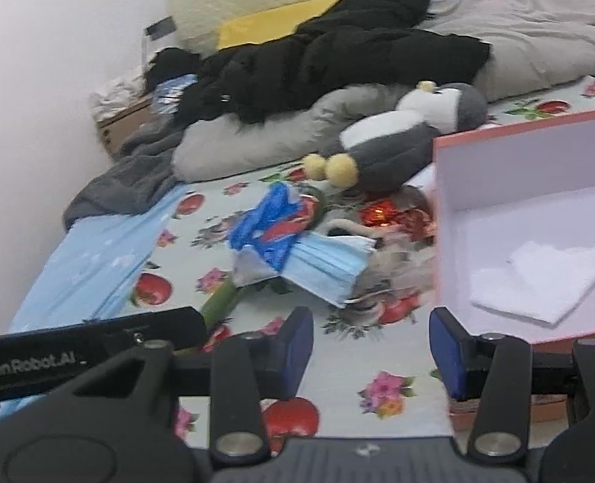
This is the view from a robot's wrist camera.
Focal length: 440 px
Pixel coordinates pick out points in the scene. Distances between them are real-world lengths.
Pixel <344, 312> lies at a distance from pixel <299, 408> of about 14 centimetres.
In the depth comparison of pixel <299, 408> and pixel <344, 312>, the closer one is pixel <299, 408>.
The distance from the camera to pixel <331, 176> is 63 centimetres.
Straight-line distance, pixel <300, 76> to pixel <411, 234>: 51 centimetres.
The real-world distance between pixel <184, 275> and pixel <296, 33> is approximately 72 centimetres.
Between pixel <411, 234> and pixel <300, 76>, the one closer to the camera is pixel <411, 234>.
